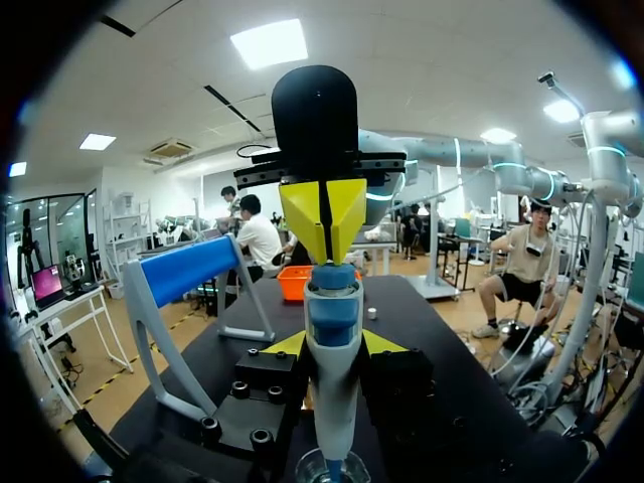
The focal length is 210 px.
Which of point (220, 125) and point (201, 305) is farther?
point (220, 125)

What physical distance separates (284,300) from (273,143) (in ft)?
12.587

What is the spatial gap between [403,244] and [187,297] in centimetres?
435.8

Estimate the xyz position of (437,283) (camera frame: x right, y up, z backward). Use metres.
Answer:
(1.408, -0.426, -2.587)

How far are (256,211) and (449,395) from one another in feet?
7.273

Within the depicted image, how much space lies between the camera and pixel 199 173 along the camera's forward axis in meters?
5.005

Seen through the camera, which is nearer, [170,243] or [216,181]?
[170,243]

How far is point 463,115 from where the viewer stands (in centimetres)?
240.7

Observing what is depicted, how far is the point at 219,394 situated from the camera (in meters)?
0.292

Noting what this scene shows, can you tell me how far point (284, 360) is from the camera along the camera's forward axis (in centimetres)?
7.1

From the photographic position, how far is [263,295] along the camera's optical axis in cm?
79.5

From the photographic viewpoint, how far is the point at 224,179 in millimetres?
5433

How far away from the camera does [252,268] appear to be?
55.91 inches

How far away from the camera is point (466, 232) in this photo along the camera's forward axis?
2382 millimetres

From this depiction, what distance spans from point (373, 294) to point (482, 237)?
412.3 centimetres

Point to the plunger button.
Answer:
(332, 275)

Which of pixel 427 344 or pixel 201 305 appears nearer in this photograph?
pixel 427 344

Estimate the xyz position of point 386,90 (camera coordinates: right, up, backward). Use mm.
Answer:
(700, 2046, -2075)
